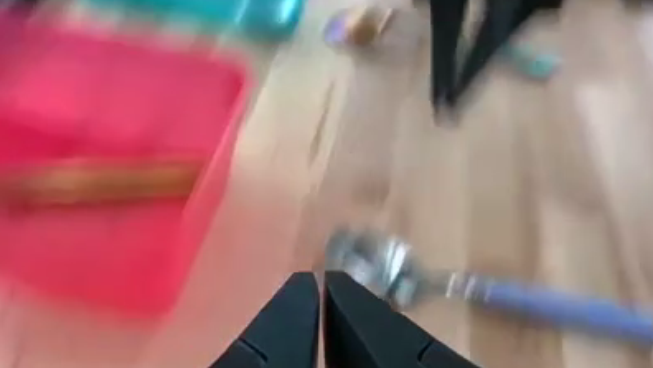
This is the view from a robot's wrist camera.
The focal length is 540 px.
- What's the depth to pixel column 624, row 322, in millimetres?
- 265 millimetres.
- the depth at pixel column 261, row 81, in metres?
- 0.362 metres.
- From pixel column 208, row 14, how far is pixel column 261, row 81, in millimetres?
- 76 millimetres.
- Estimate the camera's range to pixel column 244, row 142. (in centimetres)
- 31.9 centimetres.
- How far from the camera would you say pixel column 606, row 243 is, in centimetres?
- 30.8 centimetres.
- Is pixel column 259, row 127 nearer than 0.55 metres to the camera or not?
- Yep.
